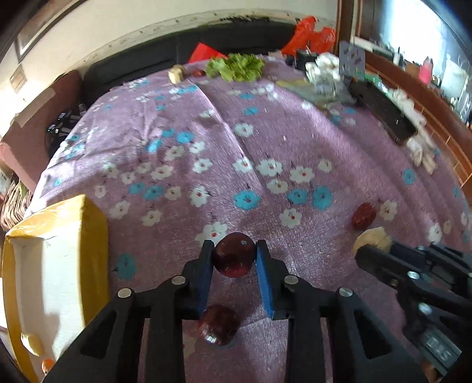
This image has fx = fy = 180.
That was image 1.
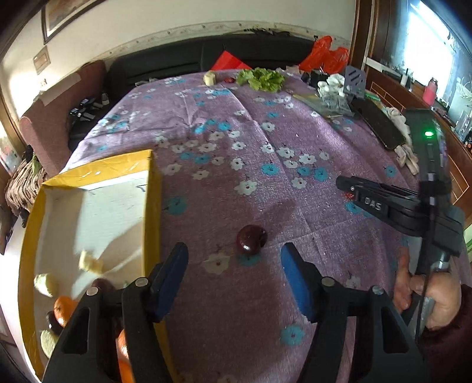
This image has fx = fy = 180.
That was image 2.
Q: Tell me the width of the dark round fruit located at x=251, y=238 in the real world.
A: That'd be about 1.1 inches.
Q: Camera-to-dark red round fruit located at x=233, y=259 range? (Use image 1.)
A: About 4.1 inches from the camera.
